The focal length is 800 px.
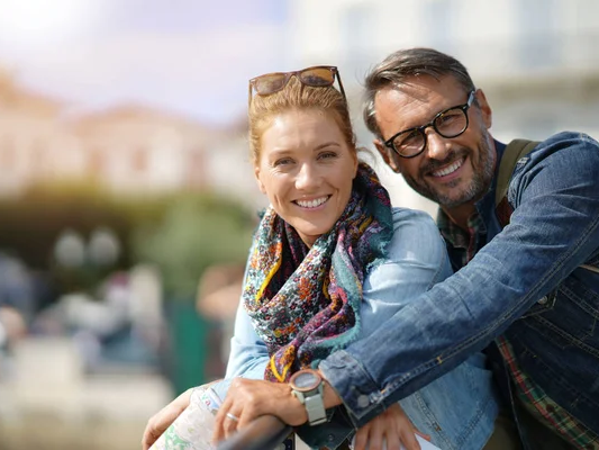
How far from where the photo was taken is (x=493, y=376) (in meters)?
2.15

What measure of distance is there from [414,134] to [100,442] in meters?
12.4

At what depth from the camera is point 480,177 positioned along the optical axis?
7.38ft

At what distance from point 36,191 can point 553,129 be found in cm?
2366

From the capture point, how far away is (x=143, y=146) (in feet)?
130

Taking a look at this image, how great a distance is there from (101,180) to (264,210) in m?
36.0

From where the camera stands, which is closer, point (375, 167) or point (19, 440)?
point (375, 167)

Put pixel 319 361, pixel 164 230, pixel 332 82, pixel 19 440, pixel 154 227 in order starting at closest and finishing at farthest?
pixel 319 361 < pixel 332 82 < pixel 19 440 < pixel 164 230 < pixel 154 227

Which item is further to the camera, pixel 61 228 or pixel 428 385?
pixel 61 228

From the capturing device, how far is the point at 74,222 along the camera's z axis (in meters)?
32.6

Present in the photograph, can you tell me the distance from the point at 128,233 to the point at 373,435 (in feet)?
95.6

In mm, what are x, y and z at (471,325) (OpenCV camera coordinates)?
(346, 203, 1613)

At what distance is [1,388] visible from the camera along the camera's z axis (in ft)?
47.1

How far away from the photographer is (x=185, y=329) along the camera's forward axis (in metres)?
11.0

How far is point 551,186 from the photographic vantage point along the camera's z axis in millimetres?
1826

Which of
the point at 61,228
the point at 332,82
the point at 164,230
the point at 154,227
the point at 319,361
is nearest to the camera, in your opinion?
the point at 319,361

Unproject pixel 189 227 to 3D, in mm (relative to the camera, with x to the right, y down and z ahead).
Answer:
(-2827, 72, 20518)

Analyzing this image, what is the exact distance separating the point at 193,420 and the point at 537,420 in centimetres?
93

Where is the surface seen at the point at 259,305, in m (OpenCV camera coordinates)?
(-0.10, 0.19, 1.90)

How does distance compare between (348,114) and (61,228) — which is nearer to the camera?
(348,114)

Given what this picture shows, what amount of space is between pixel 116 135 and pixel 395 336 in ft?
132

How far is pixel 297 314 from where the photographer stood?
72.5 inches

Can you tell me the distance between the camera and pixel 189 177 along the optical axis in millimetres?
35820
